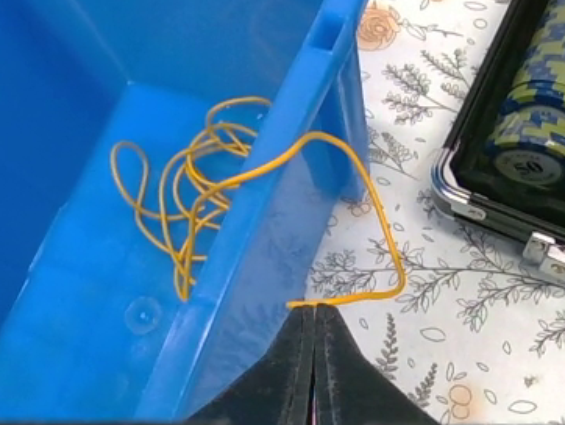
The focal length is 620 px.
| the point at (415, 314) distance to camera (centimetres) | 25.7 |
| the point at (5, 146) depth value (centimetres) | 26.3 |
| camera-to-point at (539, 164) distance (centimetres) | 23.6 |
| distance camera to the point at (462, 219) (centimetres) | 25.0 |
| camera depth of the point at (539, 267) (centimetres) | 25.4 |
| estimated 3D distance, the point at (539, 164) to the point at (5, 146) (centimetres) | 21.8 |
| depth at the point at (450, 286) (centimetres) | 25.8 |
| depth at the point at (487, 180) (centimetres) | 23.1 |
